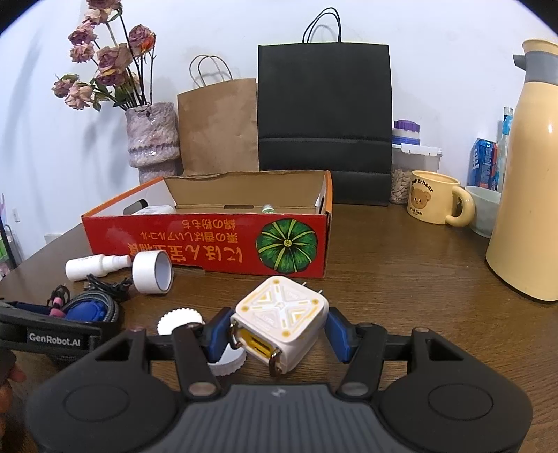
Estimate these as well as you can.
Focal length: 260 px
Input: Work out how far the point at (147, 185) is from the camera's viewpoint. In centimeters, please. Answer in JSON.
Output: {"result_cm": 42.9}
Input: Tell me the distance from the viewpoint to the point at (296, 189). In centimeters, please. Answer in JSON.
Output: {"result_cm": 44.9}
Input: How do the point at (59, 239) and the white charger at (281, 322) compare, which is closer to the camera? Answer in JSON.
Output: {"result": "white charger at (281, 322)"}
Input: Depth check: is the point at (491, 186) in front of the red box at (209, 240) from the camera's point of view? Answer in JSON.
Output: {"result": false}
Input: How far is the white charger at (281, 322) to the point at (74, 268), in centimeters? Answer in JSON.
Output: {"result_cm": 29.9}
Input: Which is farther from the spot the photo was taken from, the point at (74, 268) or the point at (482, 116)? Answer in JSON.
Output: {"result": "point at (482, 116)"}
